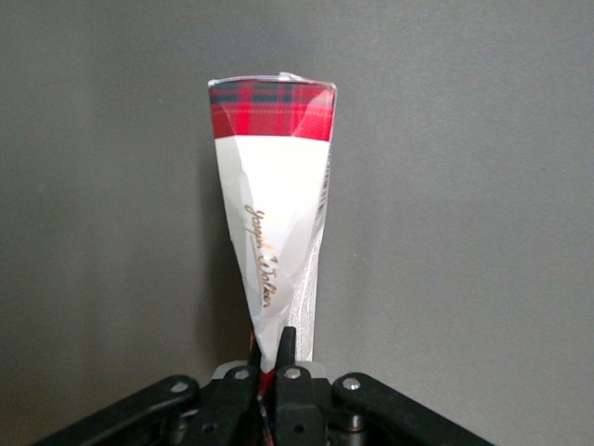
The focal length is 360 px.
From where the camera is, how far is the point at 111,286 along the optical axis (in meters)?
0.229

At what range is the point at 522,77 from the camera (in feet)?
0.692

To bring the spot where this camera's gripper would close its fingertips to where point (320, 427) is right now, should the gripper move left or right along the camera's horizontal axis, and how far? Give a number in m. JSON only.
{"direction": "right", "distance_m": 0.017}

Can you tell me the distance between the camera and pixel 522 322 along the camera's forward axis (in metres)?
0.232

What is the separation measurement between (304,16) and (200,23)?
0.060 m

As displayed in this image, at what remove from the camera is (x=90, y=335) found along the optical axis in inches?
9.20

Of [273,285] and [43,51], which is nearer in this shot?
[273,285]

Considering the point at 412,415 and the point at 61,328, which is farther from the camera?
the point at 61,328

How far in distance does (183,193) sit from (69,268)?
0.291 ft

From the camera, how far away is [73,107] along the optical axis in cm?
21.4

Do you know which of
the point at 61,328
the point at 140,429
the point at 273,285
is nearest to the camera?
the point at 140,429

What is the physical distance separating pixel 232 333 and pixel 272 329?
0.119 m

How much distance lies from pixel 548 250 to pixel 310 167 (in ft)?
0.622

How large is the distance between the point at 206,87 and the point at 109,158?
7.3 centimetres

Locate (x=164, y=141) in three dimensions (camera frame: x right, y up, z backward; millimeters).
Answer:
(-82, 52, -217)

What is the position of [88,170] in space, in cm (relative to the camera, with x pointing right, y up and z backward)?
(-13.0, 3.5, -21.9)

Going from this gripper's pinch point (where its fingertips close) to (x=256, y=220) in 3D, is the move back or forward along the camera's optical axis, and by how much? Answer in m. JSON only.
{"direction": "back", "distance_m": 0.046}

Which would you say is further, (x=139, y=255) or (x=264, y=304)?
(x=139, y=255)

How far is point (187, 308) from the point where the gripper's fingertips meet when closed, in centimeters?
9.0

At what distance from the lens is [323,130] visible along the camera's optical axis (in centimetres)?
11.8

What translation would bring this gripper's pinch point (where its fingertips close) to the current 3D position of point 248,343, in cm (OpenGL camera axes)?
(-2.1, -2.3, -7.0)

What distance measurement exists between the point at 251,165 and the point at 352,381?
0.242ft

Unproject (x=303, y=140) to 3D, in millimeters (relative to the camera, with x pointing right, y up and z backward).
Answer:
(1, 28, -117)

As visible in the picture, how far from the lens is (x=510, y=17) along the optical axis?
207mm

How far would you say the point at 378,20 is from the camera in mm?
207

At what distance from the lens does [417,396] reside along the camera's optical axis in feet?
0.783

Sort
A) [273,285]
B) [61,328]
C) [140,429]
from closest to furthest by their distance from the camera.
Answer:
[140,429] → [273,285] → [61,328]
